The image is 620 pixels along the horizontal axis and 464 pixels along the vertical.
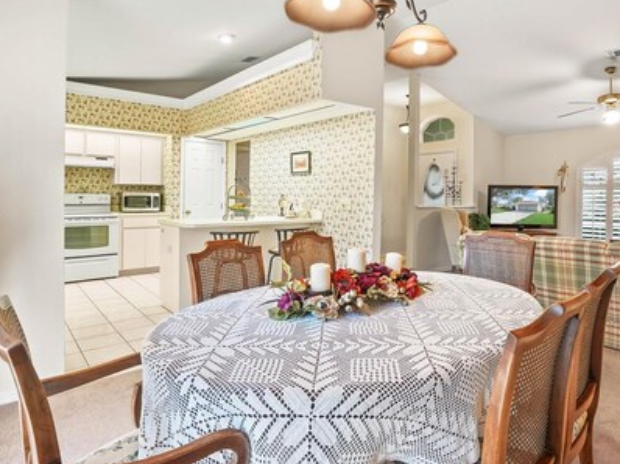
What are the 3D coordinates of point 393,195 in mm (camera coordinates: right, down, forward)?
(1510, -674, 7054)

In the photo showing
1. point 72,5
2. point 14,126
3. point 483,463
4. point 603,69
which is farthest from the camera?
point 603,69

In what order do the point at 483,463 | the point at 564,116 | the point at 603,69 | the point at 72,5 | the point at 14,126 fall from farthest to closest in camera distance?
1. the point at 564,116
2. the point at 603,69
3. the point at 72,5
4. the point at 14,126
5. the point at 483,463

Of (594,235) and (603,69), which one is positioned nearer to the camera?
(603,69)

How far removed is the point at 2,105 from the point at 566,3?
15.2ft

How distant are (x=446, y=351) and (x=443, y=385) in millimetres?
135

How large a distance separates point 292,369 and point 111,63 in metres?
5.21

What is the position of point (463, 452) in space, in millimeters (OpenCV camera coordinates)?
(392, 546, 1046)

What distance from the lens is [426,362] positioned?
3.57 feet

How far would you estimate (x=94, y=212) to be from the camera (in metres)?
6.04

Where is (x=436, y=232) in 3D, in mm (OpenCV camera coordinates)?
(2297, -13, 7090)

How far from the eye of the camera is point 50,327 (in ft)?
9.17

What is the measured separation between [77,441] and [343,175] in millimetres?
3277

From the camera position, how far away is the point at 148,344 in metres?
1.32

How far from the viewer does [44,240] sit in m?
2.72

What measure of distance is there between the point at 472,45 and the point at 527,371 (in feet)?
16.0

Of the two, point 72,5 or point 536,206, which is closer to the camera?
point 72,5

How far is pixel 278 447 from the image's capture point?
0.98 meters

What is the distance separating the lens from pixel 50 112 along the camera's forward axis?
103 inches

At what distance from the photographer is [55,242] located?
2743mm

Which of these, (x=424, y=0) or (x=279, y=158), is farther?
(x=279, y=158)

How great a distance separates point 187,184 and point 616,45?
6.01 metres

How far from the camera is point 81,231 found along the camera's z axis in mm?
5838
